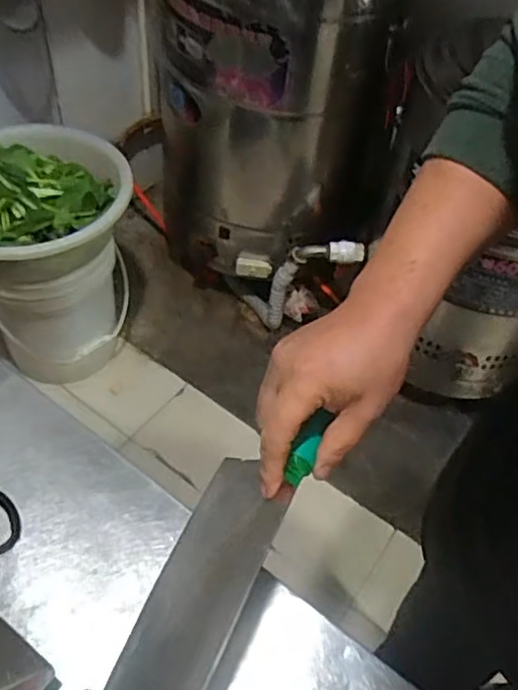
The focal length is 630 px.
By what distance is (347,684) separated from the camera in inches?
18.78

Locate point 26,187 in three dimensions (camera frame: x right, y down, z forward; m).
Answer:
(-0.461, -0.315, 1.253)

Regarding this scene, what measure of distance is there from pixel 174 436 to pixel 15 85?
3.035 ft

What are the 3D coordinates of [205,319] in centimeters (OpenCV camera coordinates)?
(-13.7, -6.8, 162.0)

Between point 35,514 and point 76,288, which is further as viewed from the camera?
point 76,288

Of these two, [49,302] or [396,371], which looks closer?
[396,371]

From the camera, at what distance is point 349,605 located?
1.26 metres

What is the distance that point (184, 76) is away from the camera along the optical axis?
1.25m

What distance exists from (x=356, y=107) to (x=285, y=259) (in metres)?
0.39

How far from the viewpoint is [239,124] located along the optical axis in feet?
4.74

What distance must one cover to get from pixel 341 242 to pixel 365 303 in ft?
3.57

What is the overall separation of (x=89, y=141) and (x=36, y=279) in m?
0.31

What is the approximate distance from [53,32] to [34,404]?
1210mm

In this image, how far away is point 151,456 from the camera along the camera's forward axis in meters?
1.40

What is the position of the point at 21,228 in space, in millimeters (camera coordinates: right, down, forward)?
(-458, -227, 1222)

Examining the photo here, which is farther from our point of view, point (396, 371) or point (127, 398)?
point (127, 398)

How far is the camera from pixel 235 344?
1.62 metres

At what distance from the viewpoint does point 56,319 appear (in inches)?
52.60

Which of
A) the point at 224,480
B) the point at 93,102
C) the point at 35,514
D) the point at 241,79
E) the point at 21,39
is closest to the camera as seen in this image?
the point at 224,480

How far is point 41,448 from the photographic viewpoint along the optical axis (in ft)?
1.89

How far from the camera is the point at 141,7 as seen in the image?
145.0 centimetres

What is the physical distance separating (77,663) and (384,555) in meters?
0.97

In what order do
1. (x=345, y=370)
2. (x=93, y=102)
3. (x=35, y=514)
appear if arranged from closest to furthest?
(x=345, y=370), (x=35, y=514), (x=93, y=102)
